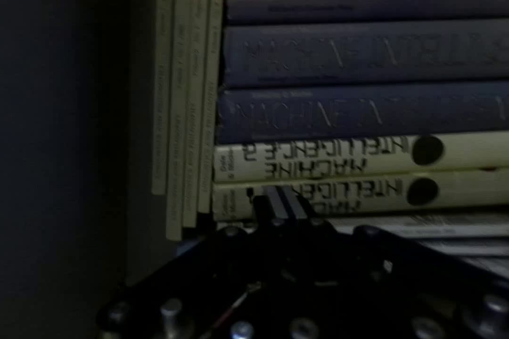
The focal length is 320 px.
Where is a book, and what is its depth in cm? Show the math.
Position in the image: (399, 51)
Endpoints: (373, 22), (375, 81)
Span in pixels = √((375 - 373)² + (81 - 22)²) = 59 px
Actual span ≈ 3.7 cm
Depth = focal length × actual span / span in pixels = 320 × 3.7 / 59 = 20.1 cm
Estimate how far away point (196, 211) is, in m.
0.241
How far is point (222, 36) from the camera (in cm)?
21.2
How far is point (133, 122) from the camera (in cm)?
38.1
